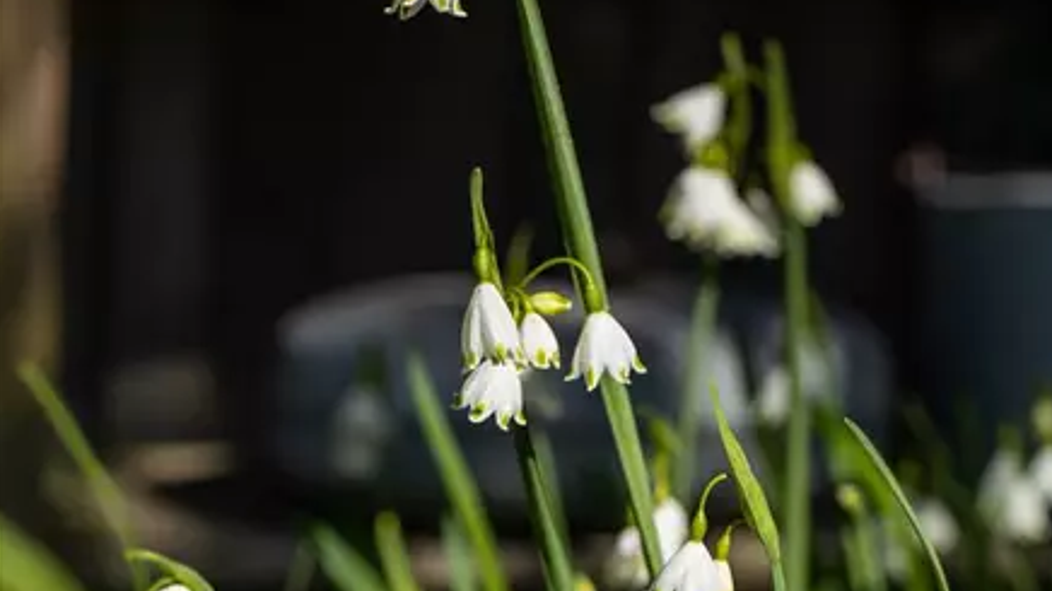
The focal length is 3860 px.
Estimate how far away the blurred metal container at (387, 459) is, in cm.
168.1
